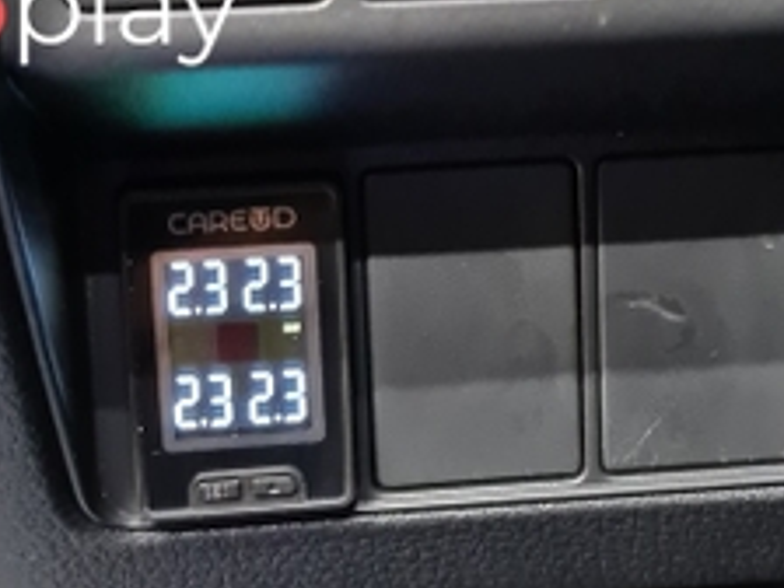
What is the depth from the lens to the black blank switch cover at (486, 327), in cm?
14.8
